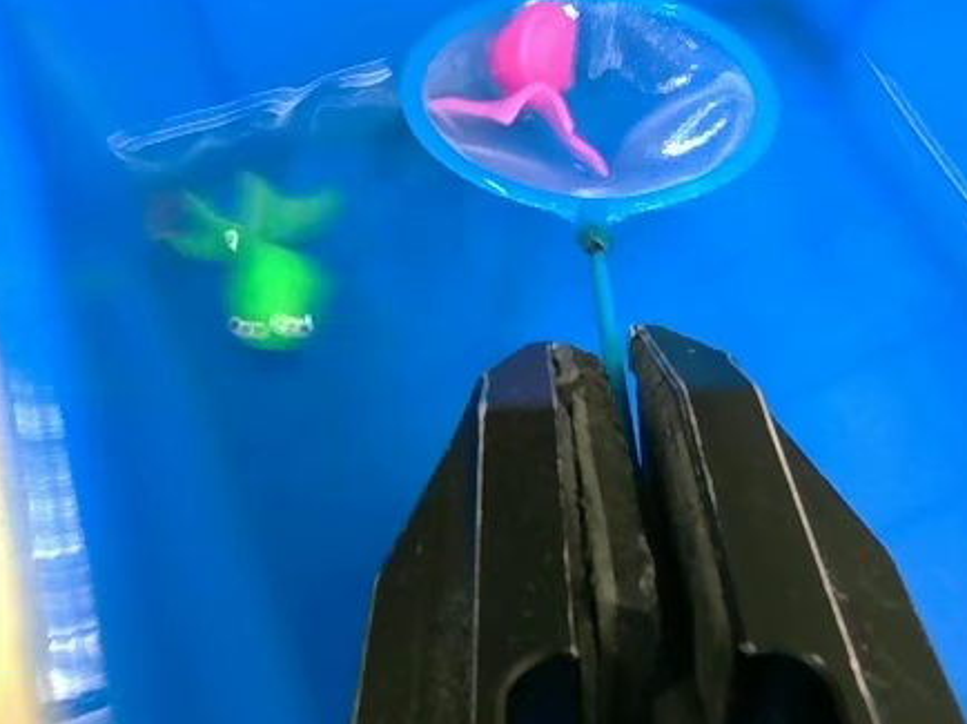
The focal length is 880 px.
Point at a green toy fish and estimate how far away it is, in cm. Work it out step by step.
Pixel: (279, 288)
Edges: (157, 236), (328, 278)
Size in pixels = sqrt((328 - 157)**2 + (278 - 236)**2) = 176 px
Real size ~ 3.8 cm
Depth = focal length * real size / size in pixels = 880 * 3.8 / 176 = 19.0 cm
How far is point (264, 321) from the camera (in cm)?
17.4
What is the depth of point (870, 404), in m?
0.176
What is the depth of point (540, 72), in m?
0.170
